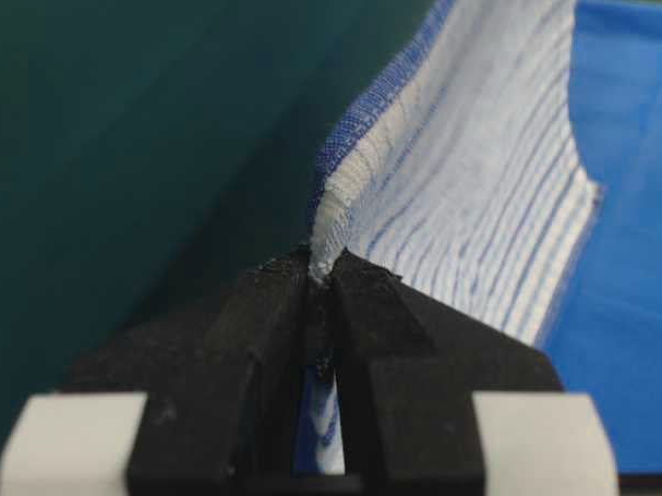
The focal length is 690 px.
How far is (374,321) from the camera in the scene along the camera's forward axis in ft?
0.358

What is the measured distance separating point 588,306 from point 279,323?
1.129 feet

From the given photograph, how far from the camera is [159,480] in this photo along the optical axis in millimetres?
70

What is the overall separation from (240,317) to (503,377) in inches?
1.65

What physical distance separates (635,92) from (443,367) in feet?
1.592

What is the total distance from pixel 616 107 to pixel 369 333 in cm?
46.3

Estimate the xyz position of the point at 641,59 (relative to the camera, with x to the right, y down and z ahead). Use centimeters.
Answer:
(23.5, -14.3, 52.7)

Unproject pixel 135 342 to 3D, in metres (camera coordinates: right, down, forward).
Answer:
(-0.028, 0.013, 0.098)

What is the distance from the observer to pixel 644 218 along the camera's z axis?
44.6 cm

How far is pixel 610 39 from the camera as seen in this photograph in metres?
0.545

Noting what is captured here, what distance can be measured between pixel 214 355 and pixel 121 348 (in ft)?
0.044

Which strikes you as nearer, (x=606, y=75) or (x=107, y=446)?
(x=107, y=446)

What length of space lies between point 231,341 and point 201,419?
23 millimetres

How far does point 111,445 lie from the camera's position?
0.241 feet

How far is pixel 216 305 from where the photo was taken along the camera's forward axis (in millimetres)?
115

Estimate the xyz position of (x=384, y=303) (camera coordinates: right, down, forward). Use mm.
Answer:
(9, 9, 117)

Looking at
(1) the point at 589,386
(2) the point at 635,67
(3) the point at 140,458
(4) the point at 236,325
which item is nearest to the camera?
(3) the point at 140,458

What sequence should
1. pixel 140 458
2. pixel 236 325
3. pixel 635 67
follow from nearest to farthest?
pixel 140 458, pixel 236 325, pixel 635 67

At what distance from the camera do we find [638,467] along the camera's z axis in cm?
34.6

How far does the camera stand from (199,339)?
10.0 cm

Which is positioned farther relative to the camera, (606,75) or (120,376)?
(606,75)

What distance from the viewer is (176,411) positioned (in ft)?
0.260

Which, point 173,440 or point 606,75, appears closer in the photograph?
point 173,440
